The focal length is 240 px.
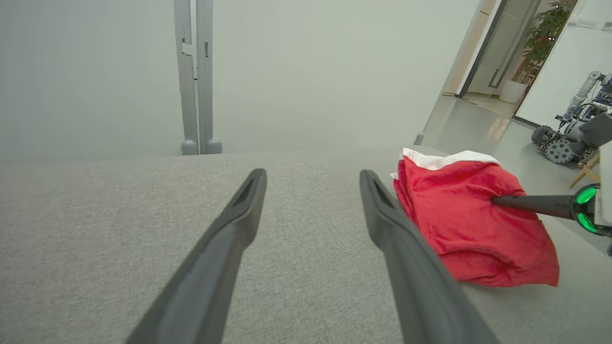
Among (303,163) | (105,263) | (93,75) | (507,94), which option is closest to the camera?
(105,263)

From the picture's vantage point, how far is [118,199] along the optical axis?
0.258 meters

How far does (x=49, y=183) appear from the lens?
0.868 feet

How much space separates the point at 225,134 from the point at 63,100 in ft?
1.225

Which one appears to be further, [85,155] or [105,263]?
[85,155]

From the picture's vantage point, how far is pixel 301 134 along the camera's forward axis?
2.737 ft

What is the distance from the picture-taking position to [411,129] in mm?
1099

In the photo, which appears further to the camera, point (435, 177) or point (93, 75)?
point (93, 75)

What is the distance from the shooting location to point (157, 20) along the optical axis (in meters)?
0.503

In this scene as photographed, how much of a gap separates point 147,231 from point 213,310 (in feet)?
0.725

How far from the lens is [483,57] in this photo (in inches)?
131.58

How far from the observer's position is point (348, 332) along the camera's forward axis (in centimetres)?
18.5

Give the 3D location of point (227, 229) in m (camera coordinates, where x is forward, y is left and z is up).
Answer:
(0.071, 0.024, -0.020)

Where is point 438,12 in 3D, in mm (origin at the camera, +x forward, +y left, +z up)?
(816, -476, 549)

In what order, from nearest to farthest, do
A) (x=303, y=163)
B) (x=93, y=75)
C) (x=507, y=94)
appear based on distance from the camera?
(x=303, y=163)
(x=93, y=75)
(x=507, y=94)

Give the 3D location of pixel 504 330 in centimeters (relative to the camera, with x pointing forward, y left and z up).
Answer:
(21.0, -19.0, -16.0)

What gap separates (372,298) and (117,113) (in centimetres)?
67.8

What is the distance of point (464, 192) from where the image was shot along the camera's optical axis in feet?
0.971

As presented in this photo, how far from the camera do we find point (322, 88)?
30.43 inches

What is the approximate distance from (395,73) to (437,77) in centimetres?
26.1

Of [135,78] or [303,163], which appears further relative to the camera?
[135,78]

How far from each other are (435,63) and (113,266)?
1.144 meters
